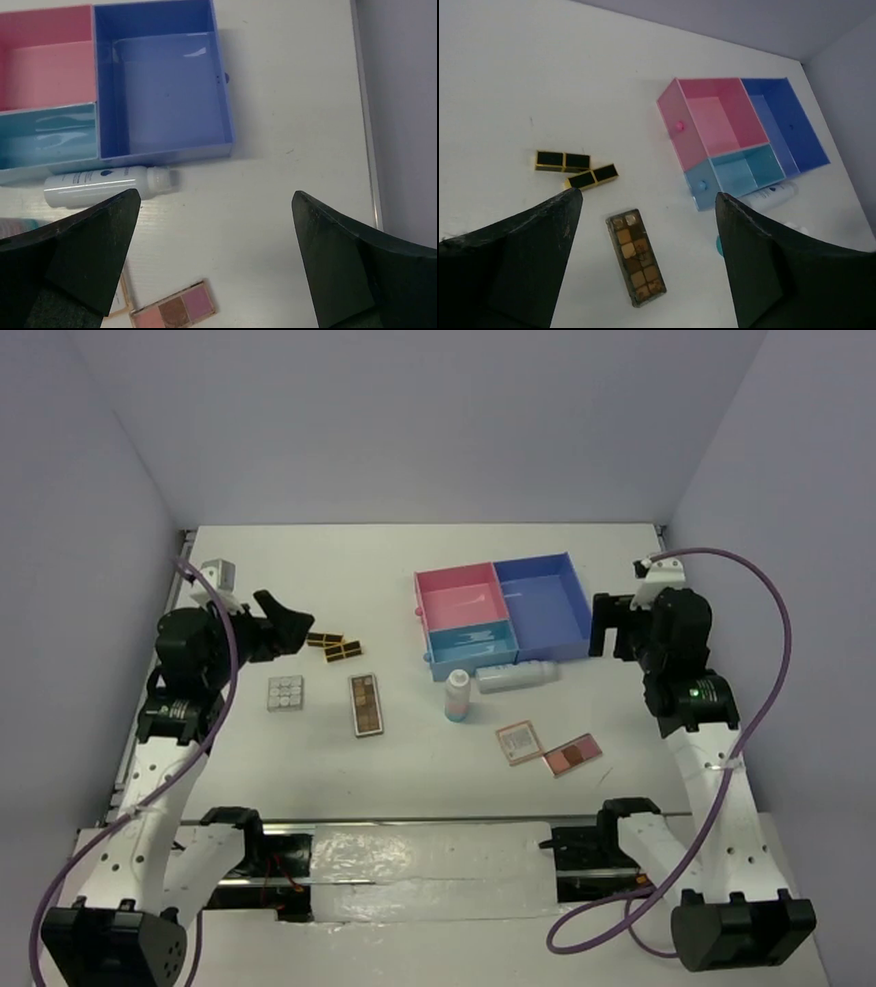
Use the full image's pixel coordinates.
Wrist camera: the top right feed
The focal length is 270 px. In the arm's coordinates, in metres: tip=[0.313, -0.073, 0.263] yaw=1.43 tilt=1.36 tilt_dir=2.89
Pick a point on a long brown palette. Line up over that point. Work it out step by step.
Long brown palette: at (637, 266)
Spot straight below the gripper: (566, 252)
Offset right in the picture ≈ 0.100 m
Offset up in the picture ≈ -0.012 m
Picture right, in the arm's axes = (cos(yaw), sin(yaw)) = (cos(1.43), sin(1.43)) = (0.140, 0.990)
Picture up, in the arm's axes = (-sin(yaw), cos(yaw)) = (-0.990, 0.140)
Move = offset right * picture right + offset up * picture up = 0.100 * (0.140, 0.990) + (-0.012) * (-0.990, 0.140) = (0.026, 0.097) m
New position = tip + move = (0.313, -0.073) + (0.026, 0.097) = (0.339, 0.024) m
Distance to move = sqrt(0.026^2 + 0.097^2) = 0.100 m
Lined up before moving (within 0.02 m)? 0.100 >= 0.02, so no
